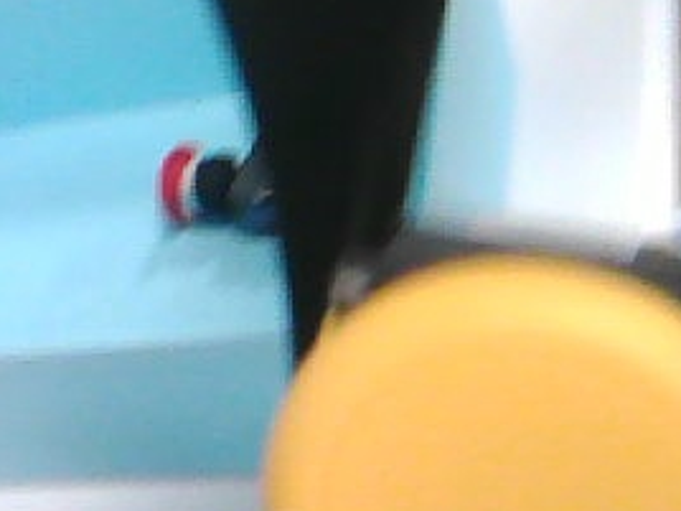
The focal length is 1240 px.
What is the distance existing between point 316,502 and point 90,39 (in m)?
0.553

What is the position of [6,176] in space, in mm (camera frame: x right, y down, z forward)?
(-171, -41, 642)

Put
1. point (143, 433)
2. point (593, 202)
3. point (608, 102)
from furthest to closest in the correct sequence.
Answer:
point (608, 102) → point (593, 202) → point (143, 433)

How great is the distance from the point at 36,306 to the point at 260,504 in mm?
167

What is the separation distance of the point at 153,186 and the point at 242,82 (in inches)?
18.58

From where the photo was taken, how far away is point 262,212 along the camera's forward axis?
1.733ft

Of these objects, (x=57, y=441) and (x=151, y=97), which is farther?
(x=151, y=97)

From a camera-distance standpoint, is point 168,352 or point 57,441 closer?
point 168,352

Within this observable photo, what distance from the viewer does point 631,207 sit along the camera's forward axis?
1.616 ft

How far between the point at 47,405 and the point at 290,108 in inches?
13.06

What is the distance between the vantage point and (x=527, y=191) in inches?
20.29

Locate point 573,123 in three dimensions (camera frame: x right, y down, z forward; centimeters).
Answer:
(10.0, -5.7, 53.3)

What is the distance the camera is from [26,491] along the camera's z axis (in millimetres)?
504

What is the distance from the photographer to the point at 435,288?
0.084m

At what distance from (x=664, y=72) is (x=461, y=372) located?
480 millimetres

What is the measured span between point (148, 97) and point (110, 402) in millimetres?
242

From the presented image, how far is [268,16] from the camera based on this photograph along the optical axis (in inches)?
5.04

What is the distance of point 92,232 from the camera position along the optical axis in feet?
1.932

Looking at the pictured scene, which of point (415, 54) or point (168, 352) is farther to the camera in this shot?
point (168, 352)

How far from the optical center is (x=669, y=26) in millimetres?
555

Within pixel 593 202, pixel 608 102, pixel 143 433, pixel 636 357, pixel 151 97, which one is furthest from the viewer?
pixel 151 97

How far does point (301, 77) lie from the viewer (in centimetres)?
12.9

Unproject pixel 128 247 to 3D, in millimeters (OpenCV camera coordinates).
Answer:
(-97, -4, 574)
